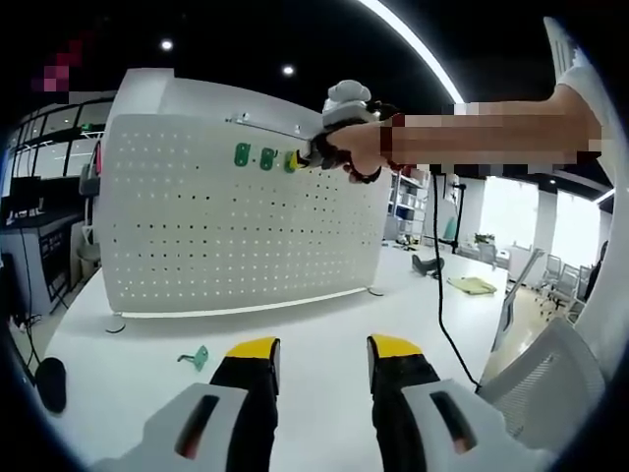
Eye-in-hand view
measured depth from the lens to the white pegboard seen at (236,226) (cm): 36.6
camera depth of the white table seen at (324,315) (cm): 45.4
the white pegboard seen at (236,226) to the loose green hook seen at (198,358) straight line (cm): 24.0
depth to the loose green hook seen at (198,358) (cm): 22.2
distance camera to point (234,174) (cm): 34.0
